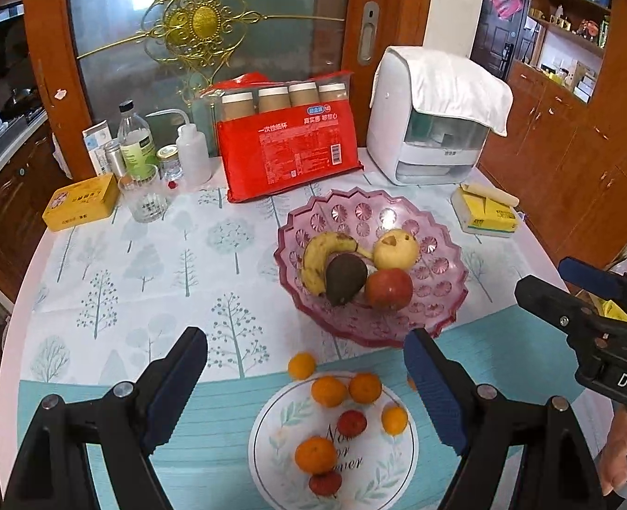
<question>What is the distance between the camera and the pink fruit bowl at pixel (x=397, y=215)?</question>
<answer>The picture puts the pink fruit bowl at pixel (x=397, y=215) at a depth of 18.5 inches.</answer>
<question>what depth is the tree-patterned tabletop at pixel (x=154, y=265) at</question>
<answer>The distance between the lens and the tree-patterned tabletop at pixel (x=154, y=265) is 16.6 inches.</answer>
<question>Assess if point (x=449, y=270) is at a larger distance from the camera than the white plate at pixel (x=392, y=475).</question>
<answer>yes</answer>
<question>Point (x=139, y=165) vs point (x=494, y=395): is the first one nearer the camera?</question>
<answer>no</answer>
